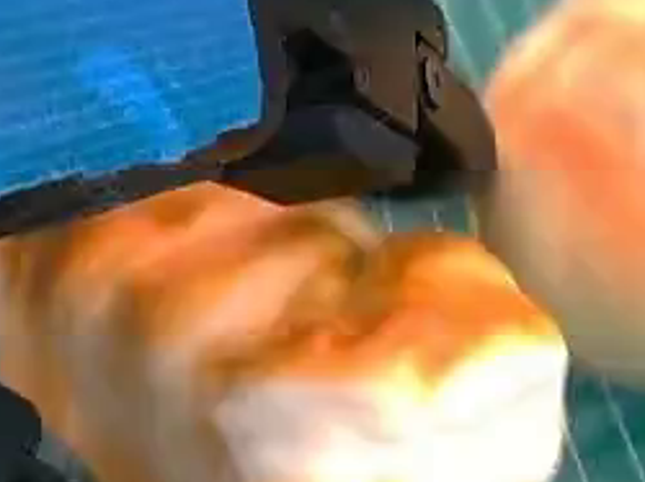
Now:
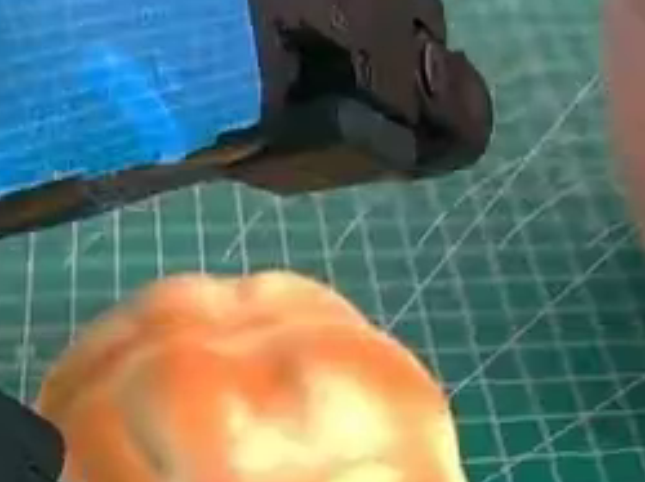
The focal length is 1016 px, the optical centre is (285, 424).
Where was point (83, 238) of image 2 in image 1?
hidden
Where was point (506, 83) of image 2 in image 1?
out of view
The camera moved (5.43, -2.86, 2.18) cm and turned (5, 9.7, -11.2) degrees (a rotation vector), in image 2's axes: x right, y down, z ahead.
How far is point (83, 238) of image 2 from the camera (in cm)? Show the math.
Match in image 1: hidden, so can't triangulate
Depth ≈ 23.6 cm
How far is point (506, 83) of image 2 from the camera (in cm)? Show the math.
Match in image 1: out of view, so can't triangulate
Depth ≈ 28.2 cm
